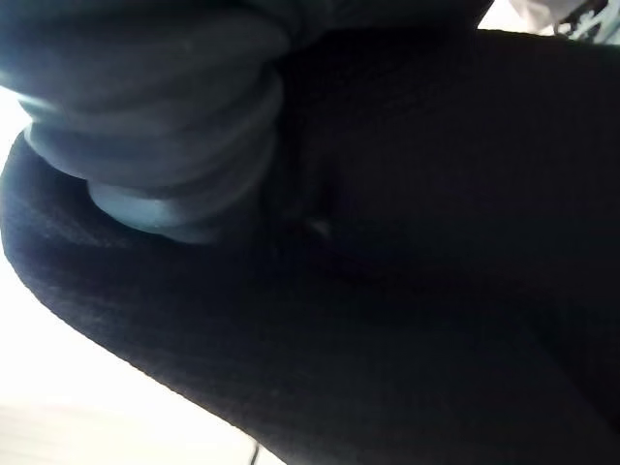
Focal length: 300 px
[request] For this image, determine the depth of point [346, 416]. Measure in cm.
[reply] 7.4 cm
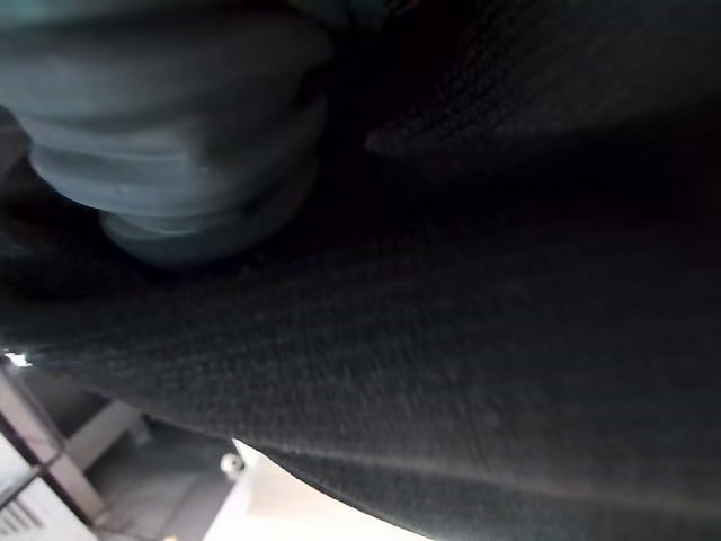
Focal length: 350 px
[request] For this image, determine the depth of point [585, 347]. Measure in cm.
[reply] 5.3 cm
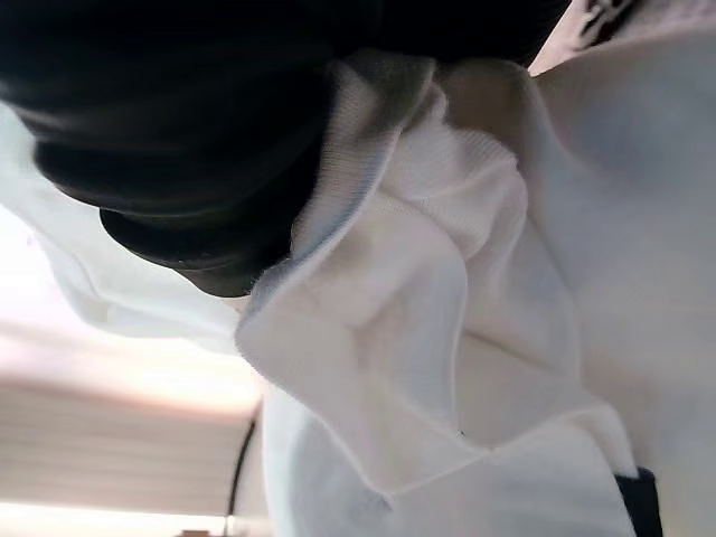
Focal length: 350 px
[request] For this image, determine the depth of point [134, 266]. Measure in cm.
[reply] 12.3 cm
